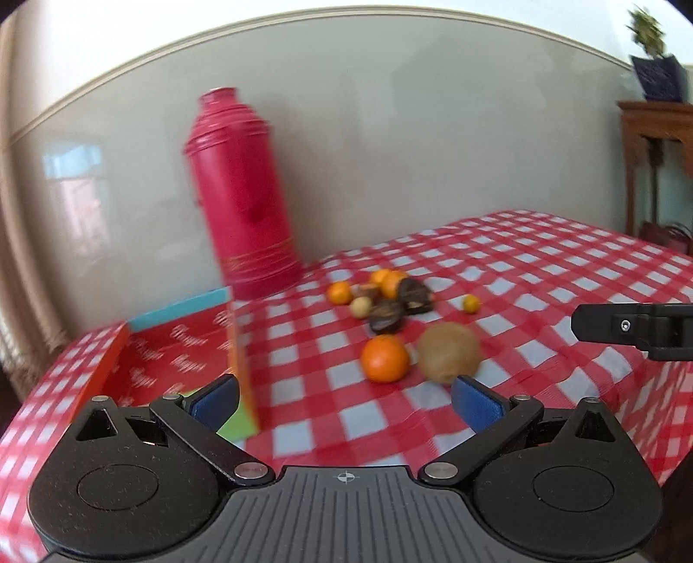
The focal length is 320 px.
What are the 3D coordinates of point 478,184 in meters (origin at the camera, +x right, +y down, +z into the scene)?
(0.317, -0.276, 0.691)

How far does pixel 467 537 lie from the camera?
0.041 m

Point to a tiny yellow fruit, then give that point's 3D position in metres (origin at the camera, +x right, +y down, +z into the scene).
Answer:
(470, 303), at (0.134, 0.004, 0.329)

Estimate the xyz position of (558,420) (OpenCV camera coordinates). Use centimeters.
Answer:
(6.4, 3.6, 7.7)

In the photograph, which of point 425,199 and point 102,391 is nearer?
point 102,391

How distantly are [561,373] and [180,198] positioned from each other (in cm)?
65.8

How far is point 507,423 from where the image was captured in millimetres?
77

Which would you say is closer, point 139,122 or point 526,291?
point 526,291

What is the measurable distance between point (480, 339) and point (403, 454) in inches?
5.78

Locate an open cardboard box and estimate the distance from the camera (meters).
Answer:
(173, 359), 0.368 meters

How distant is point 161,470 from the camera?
5.4 cm

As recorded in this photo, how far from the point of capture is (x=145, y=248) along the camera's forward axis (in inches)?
22.30

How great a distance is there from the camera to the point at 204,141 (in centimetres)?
40.8

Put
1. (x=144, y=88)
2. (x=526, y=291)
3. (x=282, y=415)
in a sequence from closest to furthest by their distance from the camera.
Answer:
(x=282, y=415)
(x=526, y=291)
(x=144, y=88)

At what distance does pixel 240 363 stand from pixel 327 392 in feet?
0.263

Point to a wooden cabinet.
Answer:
(655, 164)

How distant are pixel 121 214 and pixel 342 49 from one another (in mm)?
570

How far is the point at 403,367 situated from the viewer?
0.257 meters

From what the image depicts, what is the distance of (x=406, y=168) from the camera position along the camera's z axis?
0.642 m

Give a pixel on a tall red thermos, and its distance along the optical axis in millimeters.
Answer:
[243, 195], 442 millimeters

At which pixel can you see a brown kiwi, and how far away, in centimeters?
(448, 353), 23.3 centimeters

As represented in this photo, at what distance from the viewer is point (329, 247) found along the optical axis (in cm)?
66.1
